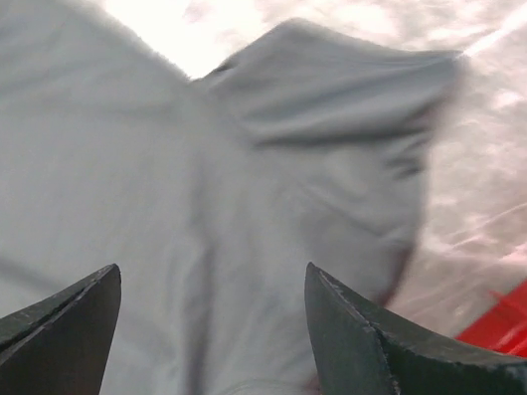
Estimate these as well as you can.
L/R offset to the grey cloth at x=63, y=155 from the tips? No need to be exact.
Should be 12 cm to the left.
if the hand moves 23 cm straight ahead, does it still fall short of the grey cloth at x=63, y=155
No.
